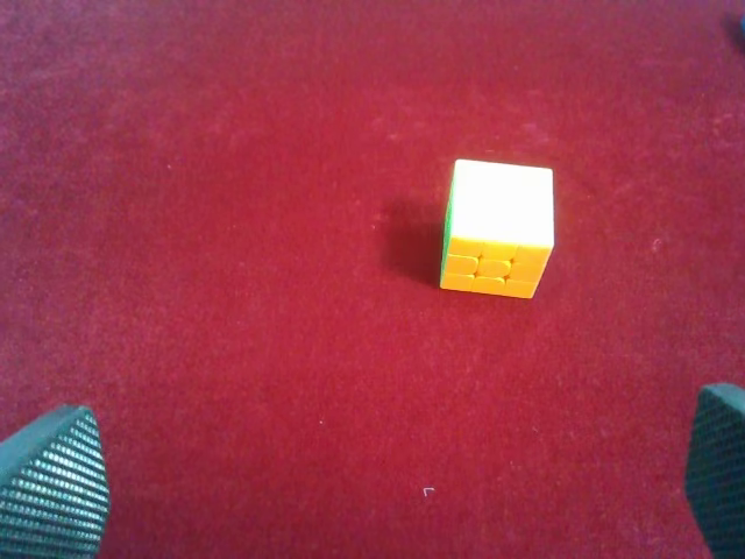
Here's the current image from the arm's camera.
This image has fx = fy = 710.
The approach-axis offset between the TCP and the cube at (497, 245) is 26 centimeters.
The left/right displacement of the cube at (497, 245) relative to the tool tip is 7 centimeters to the right.
